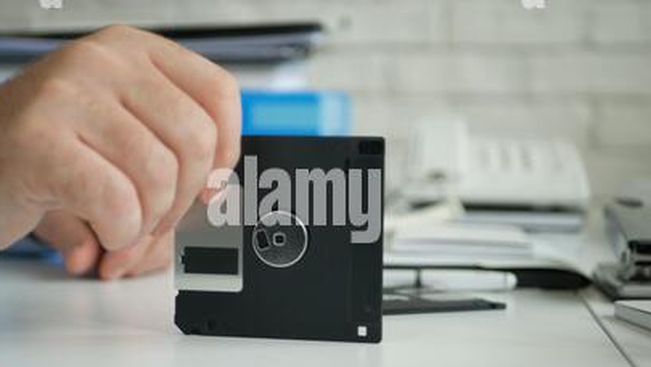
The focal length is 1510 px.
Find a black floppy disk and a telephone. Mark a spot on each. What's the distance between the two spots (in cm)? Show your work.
Black floppy disk: at (288, 243), depth ≈ 73.5 cm
Telephone: at (494, 169), depth ≈ 126.4 cm
Gap in the image plane ≈ 17.9 cm
Depth gap = 126.4 − 73.5 = 52.9 cm
Distance = √(gap in the image plane² + depth gap²) = √(17.9² + 52.9²) = 55.8 cm
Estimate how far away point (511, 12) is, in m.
1.433
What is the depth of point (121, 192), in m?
0.690
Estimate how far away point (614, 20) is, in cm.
141.3
